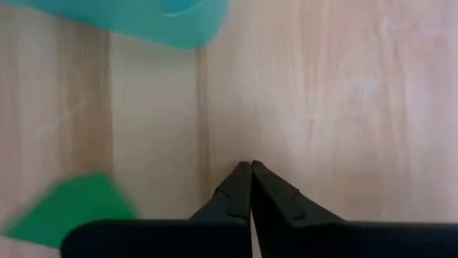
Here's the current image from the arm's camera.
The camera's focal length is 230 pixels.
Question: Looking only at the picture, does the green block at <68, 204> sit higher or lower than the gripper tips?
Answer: lower

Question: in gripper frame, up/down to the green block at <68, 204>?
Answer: down: 1.5 centimeters

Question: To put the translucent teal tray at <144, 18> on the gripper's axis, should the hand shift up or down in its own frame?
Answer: up

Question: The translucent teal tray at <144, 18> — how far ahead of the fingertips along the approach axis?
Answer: about 1.9 centimeters

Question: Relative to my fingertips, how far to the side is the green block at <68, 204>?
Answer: left: 8.7 centimeters

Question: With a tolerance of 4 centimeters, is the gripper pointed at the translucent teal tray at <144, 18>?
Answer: no

